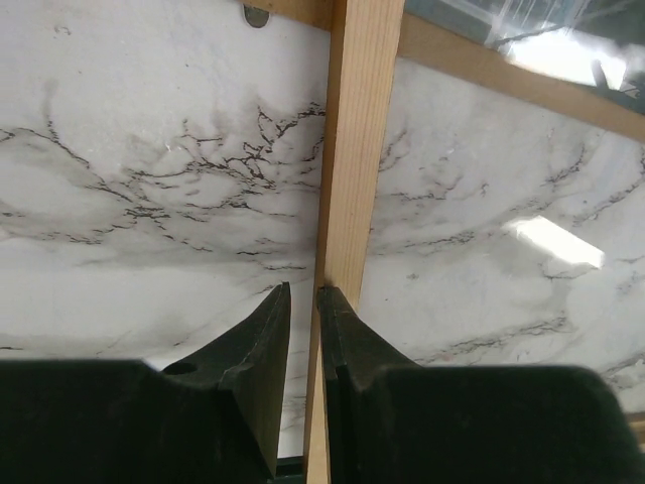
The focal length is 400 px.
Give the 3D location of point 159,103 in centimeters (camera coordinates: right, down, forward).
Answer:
(-5.3, -4.6, 12.5)

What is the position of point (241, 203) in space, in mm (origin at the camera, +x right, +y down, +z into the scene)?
(-32, -16, 149)

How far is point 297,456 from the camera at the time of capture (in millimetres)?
260

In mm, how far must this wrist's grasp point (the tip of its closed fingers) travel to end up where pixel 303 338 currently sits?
54

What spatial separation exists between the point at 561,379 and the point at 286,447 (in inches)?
9.81

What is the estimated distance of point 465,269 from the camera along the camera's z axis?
0.611 ft

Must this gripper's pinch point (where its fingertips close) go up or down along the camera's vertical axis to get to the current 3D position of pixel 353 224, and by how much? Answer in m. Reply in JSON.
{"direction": "up", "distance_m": 0.027}

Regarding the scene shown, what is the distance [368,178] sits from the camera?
13.4 cm

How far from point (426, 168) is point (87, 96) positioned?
11.9cm

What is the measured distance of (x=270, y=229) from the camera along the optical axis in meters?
0.158

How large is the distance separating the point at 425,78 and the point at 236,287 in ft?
0.365

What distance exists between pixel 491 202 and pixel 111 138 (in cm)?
14.7

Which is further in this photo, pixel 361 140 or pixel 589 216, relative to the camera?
pixel 589 216

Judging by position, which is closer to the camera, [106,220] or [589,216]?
[106,220]

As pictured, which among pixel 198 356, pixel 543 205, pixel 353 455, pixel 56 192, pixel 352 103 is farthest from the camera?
pixel 543 205

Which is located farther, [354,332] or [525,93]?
[525,93]

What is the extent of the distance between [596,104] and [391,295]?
11.2 centimetres

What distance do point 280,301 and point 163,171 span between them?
6.3cm

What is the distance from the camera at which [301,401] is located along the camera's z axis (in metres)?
0.225

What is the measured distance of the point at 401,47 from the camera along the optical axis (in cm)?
12.4

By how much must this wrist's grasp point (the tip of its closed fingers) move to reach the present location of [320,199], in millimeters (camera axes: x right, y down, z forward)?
(5, -37, 1)

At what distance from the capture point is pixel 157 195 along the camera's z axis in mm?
142

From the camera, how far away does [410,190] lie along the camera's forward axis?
0.515 ft

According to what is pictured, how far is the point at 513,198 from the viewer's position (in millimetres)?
167

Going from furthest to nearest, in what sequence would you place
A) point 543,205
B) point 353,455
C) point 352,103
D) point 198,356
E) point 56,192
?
point 543,205
point 56,192
point 352,103
point 198,356
point 353,455

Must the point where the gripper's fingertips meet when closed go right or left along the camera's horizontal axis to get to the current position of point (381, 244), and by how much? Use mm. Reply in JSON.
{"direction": "right", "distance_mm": 31}

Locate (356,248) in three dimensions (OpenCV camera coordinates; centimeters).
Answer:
(1.1, 0.1, 14.6)
